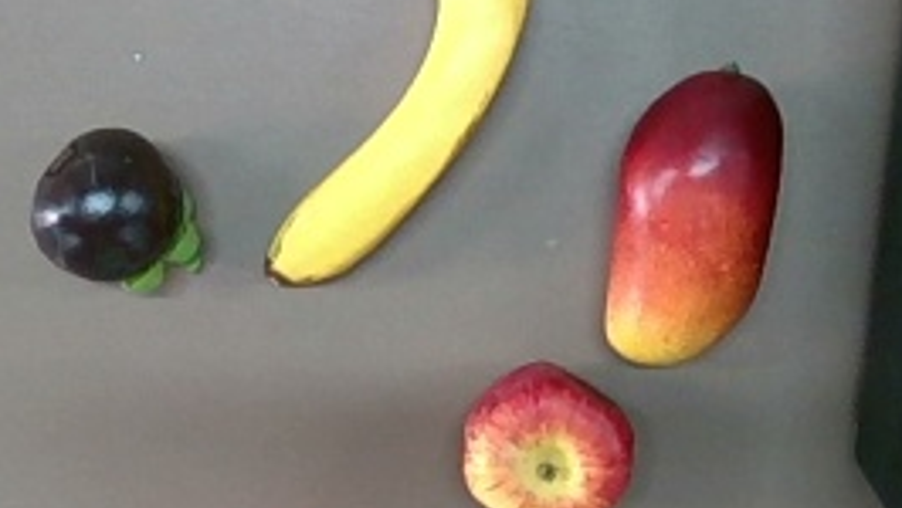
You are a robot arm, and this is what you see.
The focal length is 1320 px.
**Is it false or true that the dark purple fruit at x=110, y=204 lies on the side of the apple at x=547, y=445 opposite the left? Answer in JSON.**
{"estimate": "false"}

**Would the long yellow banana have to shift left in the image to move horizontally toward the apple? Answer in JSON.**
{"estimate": "no"}

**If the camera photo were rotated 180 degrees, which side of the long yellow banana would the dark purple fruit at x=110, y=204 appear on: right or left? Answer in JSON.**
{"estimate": "right"}

